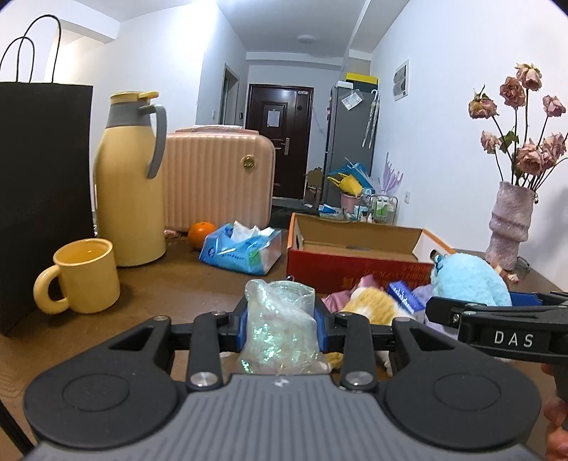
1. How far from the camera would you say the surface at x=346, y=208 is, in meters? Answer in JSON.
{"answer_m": 2.85}
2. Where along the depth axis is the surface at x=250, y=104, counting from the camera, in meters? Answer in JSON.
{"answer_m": 4.40}
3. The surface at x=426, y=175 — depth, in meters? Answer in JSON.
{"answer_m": 1.56}
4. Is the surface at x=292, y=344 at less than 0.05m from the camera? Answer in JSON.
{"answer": false}
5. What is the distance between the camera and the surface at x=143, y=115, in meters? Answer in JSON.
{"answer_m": 0.38}
